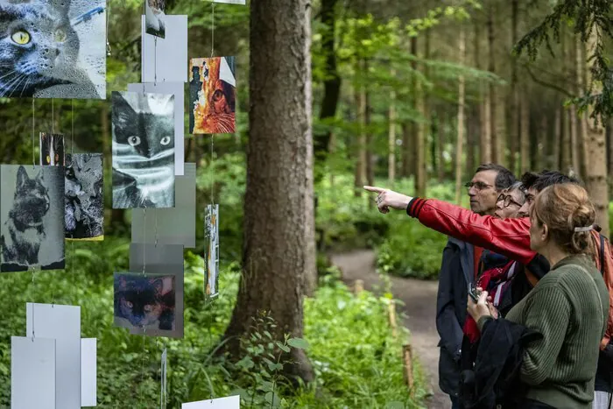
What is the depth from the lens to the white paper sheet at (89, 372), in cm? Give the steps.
Edges: (88, 337), (88, 406)
Real size across the view ≈ 36.1 cm
Size in pixels = 406 - 337 = 69 px
Focal length ≈ 680 px
Distance from the camera = focal length × real size / size in pixels = 680 × 36.1 / 69 = 355.8 cm
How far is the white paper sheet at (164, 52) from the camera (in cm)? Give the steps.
Edges: (166, 15), (166, 82)
Real size across the view ≈ 34.9 cm
Size in pixels = 82 - 15 = 67 px
Distance from the camera = focal length × real size / size in pixels = 680 × 34.9 / 67 = 354.2 cm
